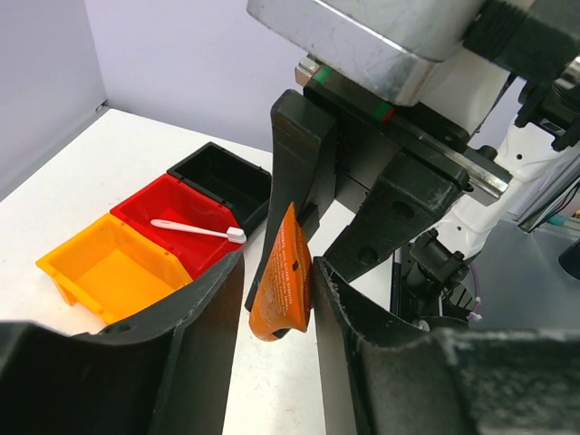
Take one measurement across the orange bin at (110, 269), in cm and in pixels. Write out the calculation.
True size ~ 15.0 cm
Edges: (68, 302), (155, 243)
Size in the image = sqrt((155 - 68)**2 + (302 - 243)**2) = 105 px
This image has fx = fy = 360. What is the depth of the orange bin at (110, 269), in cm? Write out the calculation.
Distance from the camera = focal length * true size / size in the image = 360 * 15.0 / 105 = 51.4 cm
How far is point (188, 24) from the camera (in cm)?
69.9
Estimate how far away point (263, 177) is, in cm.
65.4
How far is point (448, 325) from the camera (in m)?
0.577
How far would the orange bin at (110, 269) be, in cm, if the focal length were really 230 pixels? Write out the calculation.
Distance from the camera = focal length * true size / size in the image = 230 * 15.0 / 105 = 32.9 cm
